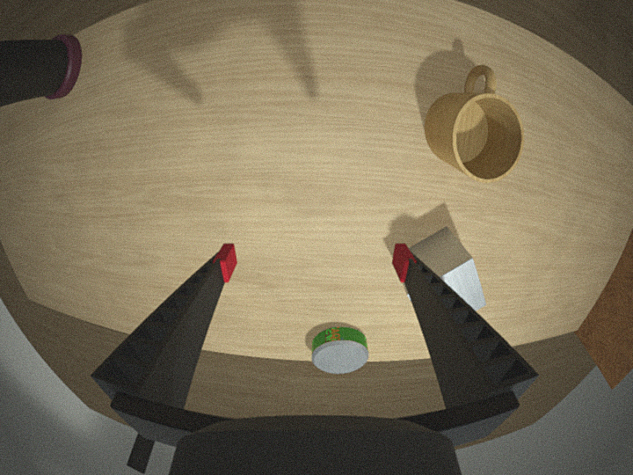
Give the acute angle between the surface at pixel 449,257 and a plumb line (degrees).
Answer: ~0°
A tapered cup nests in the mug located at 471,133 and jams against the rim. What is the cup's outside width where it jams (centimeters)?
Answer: ~7.2 centimeters
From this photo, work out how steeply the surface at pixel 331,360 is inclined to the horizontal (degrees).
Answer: ~0°
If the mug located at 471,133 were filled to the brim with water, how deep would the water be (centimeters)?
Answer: ~5.8 centimeters
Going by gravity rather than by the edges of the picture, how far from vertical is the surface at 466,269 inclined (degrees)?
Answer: ~90°
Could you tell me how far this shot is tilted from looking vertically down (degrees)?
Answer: ~29°
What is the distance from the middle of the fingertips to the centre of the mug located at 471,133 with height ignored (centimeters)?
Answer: ~15.8 centimeters
